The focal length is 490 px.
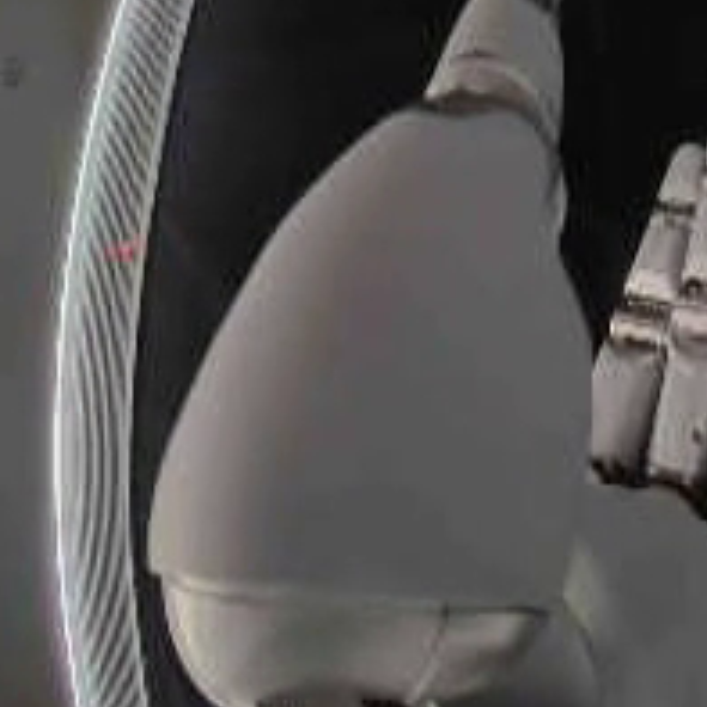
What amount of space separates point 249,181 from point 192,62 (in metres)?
0.480

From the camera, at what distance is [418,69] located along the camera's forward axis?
2.299ft

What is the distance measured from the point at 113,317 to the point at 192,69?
57.3 centimetres

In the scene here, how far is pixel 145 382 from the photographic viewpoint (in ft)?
4.531

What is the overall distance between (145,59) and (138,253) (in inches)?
17.01

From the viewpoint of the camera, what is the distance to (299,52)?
36.00 inches

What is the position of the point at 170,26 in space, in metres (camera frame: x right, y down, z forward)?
(-0.585, -0.701, 1.305)

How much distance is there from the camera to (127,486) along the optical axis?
4.765 feet

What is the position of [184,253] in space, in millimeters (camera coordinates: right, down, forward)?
(-420, -176, 1211)

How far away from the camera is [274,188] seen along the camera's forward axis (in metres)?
0.950

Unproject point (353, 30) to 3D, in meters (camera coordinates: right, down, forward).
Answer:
(-0.023, -0.450, 0.807)

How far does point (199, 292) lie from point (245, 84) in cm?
38.5

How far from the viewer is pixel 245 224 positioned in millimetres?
1017

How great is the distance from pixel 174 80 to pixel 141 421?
0.756 meters

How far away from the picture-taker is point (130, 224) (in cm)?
137.6

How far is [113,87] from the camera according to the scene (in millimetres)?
1302

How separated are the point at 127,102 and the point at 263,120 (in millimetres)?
605

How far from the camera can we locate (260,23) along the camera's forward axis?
1028 mm
